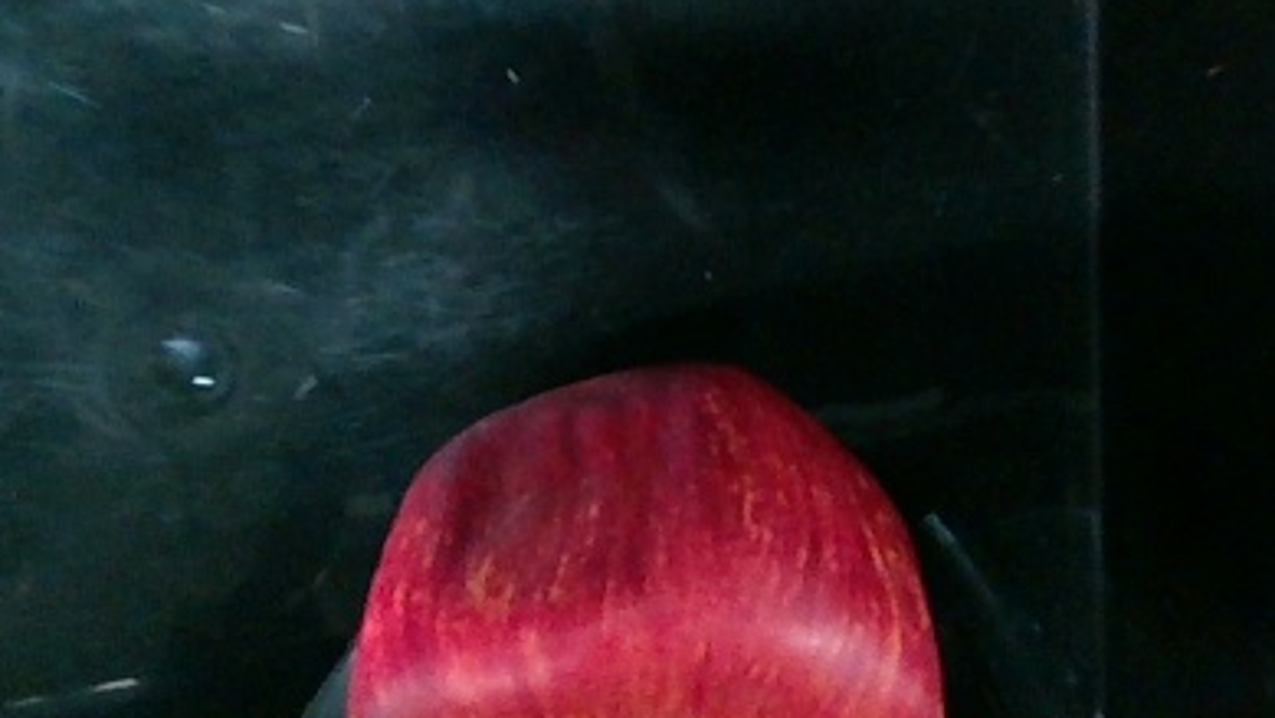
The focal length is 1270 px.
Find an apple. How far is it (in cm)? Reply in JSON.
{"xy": [647, 699], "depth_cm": 11.5}
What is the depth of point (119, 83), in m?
0.182
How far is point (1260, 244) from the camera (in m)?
0.172
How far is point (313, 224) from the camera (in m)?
0.193
